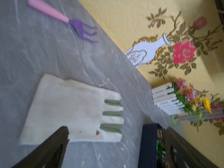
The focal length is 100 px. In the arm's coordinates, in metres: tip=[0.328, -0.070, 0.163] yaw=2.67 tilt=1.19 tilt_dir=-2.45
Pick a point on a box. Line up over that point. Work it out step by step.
Box: at (148, 143)
Going straight down, the gripper lands at: (54, 136)
Offset right in the picture ~ 0.303 m
Offset up in the picture ~ -0.015 m
Picture right, in the arm's axes = (cos(yaw), sin(yaw)) = (cos(2.67), sin(2.67)) = (-0.891, 0.454)
Picture up, in the arm's axes = (-sin(yaw), cos(yaw)) = (-0.454, -0.891)
Move = offset right * picture right + offset up * picture up = 0.303 * (-0.891, 0.454) + (-0.015) * (-0.454, -0.891) = (-0.263, 0.151) m
New position = tip + move = (0.328, -0.070) + (-0.263, 0.151) = (0.065, 0.081) m
Length of the move = sqrt((-0.263)**2 + 0.151**2) = 0.303 m
Lined up to begin with (within 0.02 m)? 0.303 >= 0.02, so no
